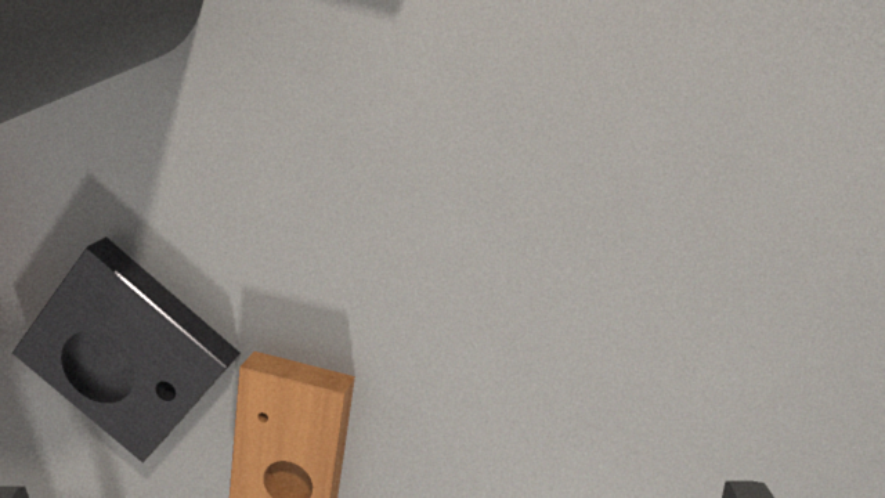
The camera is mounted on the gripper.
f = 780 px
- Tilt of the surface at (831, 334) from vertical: 90 deg
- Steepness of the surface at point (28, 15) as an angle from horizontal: 84 deg
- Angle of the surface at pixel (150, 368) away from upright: 90 deg
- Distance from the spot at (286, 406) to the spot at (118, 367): 0.07 m
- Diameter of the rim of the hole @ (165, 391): 0.01 m
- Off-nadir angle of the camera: 22 deg
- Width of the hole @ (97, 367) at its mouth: 0.03 m
